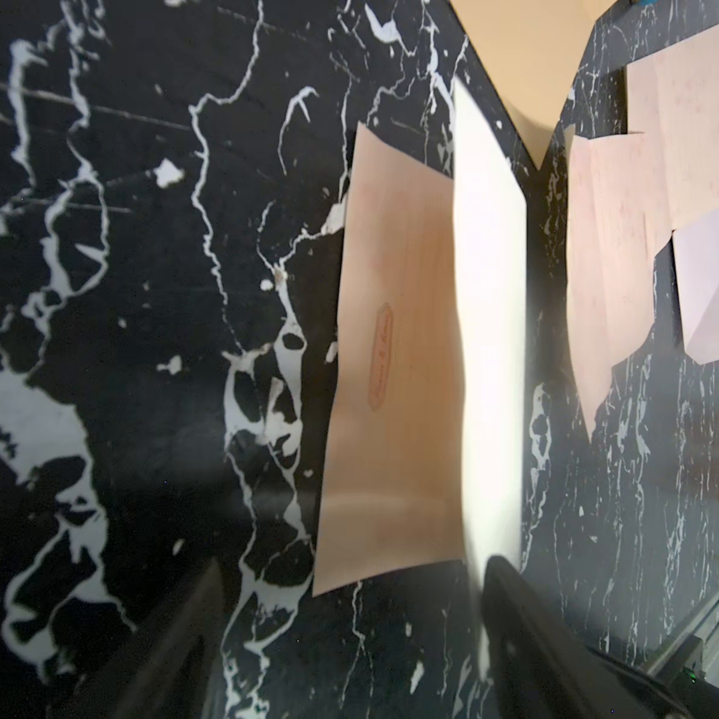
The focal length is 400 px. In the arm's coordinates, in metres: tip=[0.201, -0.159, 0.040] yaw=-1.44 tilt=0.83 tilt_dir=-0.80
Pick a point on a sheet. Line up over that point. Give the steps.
Sheet: pixel (528, 36)
Where the gripper would land: (288, 534)
Gap right in the image ≈ 0.133 m
Gap up in the image ≈ 0.193 m
Image right, in the arm's axes = (cos(yaw), sin(yaw)) = (cos(-1.44), sin(-1.44)) = (0.130, -0.991)
Image up, in the arm's axes = (-sin(yaw), cos(yaw)) = (0.991, 0.130)
Move = gap right × image right + gap up × image up = 0.133 × (0.130, -0.991) + 0.193 × (0.991, 0.130) = (0.209, -0.107) m
Target = tip + move = (0.201, -0.159) + (0.209, -0.107) = (0.410, -0.266) m
Length of the move = √(0.209² + (-0.107)²) = 0.235 m
Lined up to begin with (within 0.02 m)? 0.235 ≥ 0.02, so no
